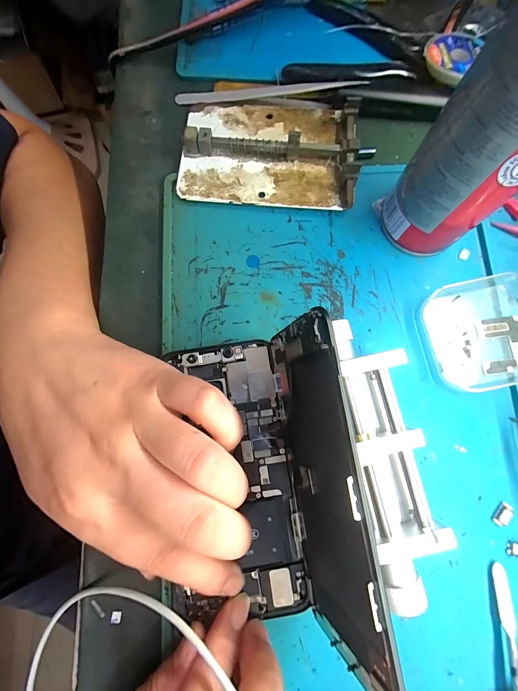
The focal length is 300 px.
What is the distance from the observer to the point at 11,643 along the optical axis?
0.770 meters

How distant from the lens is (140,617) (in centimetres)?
15.9

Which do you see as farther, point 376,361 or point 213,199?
point 213,199

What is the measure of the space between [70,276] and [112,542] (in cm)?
14.8

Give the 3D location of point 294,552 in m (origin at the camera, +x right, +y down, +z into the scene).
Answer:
(0.019, 0.109, 0.158)

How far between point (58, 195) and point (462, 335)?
291mm

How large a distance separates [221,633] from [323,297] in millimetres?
180

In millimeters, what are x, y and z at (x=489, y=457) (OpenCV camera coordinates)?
(133, 64, 172)

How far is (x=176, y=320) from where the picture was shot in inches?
7.28

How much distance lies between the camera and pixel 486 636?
0.507 ft

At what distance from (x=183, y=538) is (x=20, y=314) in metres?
0.140

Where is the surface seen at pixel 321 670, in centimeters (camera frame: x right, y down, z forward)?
(3.2, 16.6, 15.3)

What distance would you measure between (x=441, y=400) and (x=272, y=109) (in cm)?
22.4

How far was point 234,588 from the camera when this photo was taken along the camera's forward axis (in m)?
0.146

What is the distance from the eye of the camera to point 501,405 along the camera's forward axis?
0.578 ft

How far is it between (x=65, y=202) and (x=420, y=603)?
1.045ft

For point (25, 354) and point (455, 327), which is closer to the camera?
point (25, 354)

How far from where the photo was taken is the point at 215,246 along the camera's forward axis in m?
0.193

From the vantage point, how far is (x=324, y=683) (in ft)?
0.496

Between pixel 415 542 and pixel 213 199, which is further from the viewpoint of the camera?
pixel 213 199

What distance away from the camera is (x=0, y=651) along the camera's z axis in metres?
0.759

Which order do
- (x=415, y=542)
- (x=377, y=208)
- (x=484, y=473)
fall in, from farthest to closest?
(x=377, y=208)
(x=484, y=473)
(x=415, y=542)

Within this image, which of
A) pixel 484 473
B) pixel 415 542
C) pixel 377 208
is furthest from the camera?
pixel 377 208
